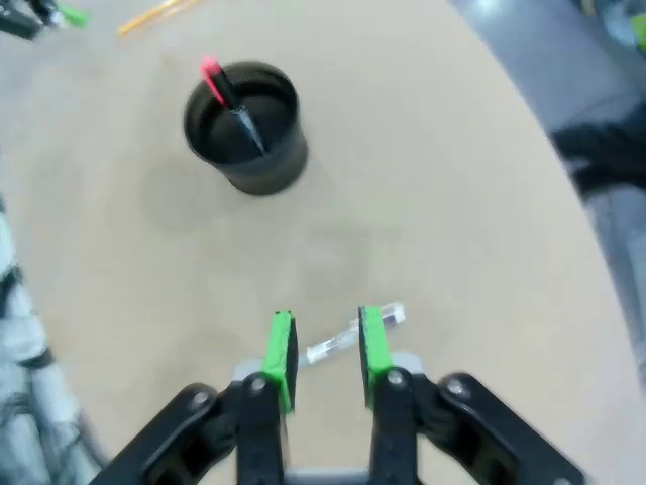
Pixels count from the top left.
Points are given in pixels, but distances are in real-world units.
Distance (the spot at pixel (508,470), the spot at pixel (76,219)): 41 centimeters
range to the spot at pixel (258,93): 27 centimeters
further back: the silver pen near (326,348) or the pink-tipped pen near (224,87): the silver pen
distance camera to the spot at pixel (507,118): 33 centimeters
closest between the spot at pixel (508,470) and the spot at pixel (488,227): the spot at pixel (508,470)
